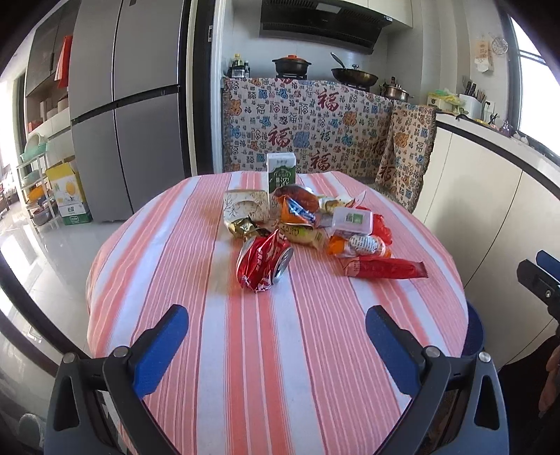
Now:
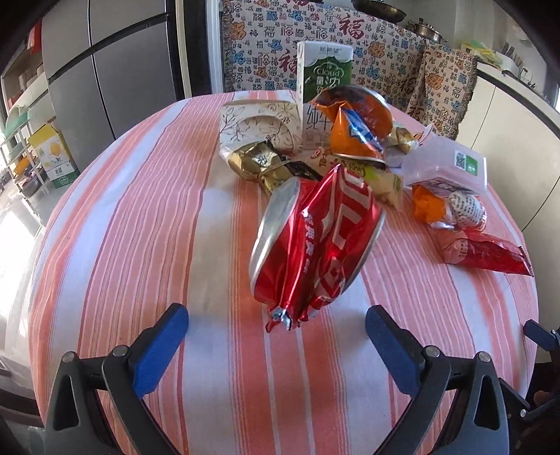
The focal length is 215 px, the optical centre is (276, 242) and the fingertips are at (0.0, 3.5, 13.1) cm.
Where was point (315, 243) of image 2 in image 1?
[262, 261]
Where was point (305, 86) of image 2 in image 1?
[270, 184]
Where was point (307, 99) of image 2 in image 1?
[271, 191]
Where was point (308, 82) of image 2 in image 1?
[271, 181]
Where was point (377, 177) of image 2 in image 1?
[305, 234]
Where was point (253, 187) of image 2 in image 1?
[240, 241]
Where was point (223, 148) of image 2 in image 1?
[225, 220]
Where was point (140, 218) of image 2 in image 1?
[180, 255]
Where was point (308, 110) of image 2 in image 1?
[272, 197]
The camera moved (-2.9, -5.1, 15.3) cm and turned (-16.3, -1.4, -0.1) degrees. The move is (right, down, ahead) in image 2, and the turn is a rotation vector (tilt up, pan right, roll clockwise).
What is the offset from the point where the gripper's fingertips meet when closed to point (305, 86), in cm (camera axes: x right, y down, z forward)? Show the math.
Same point in image 1: (270, 184)
Lens distortion: too large to triangulate
Depth: about 15.6 cm
Right of the camera: about 2.7 cm
Down from the camera: about -14.0 cm
Offset = (right, down, depth) - fingertips = (2.7, -14.0, 15.6) - (0.0, 3.5, 13.1) = (2.7, -17.5, 2.5) cm
Between the fingers? no
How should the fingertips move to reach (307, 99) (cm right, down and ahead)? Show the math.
Same point in image 1: (271, 191)
Lens distortion: too large to triangulate
Depth: about 16.7 cm
Right of the camera: about 2.9 cm
Down from the camera: about -13.3 cm
Offset = (right, down, depth) - fingertips = (2.9, -13.3, 16.7) - (0.0, 3.5, 13.1) = (2.9, -16.8, 3.6) cm
Between the fingers? no
